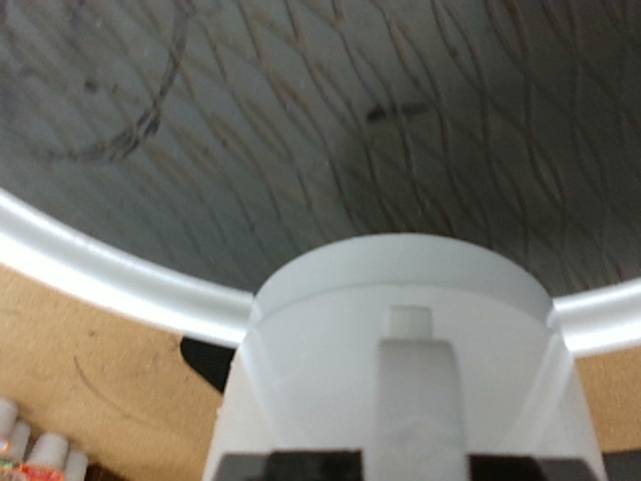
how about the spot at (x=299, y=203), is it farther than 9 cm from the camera yep
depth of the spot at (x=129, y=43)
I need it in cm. 13.5 cm
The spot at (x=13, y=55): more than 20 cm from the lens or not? nope
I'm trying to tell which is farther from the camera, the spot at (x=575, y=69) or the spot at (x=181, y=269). the spot at (x=181, y=269)
